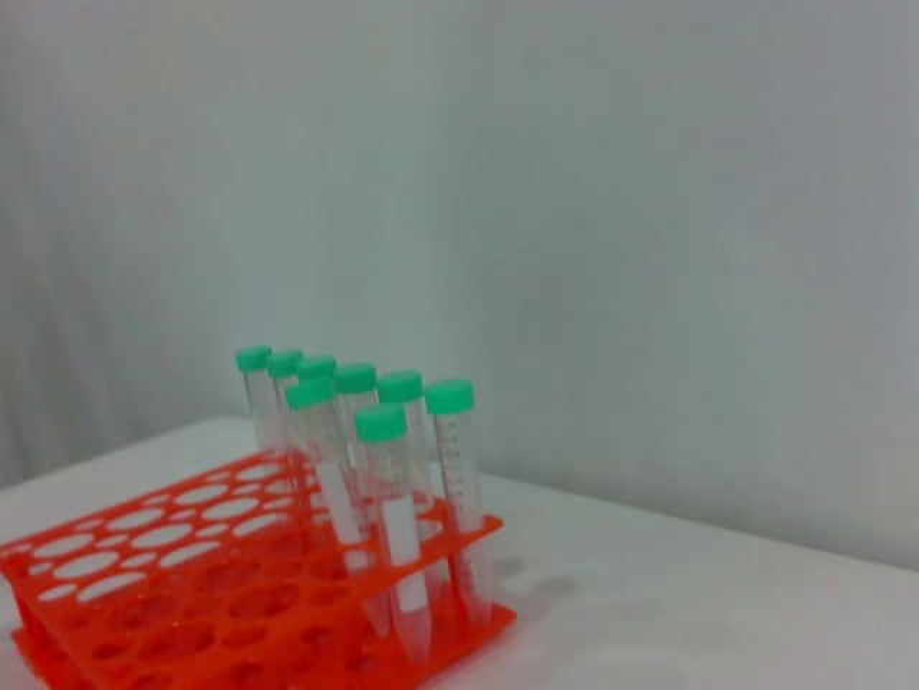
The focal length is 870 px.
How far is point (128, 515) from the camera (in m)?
0.510
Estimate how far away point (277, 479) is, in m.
0.485
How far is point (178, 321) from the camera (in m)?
0.844
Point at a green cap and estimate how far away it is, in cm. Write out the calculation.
Position in the image: (381, 423)
Opposite edges: (356, 430), (405, 417)
Apparent size = √((405 − 356)² + (430 − 417)²) = 51 px
Real size ≈ 2.0 cm
Depth = focal length × real size ÷ apparent size = 870 × 2.0 ÷ 51 = 34.1 cm
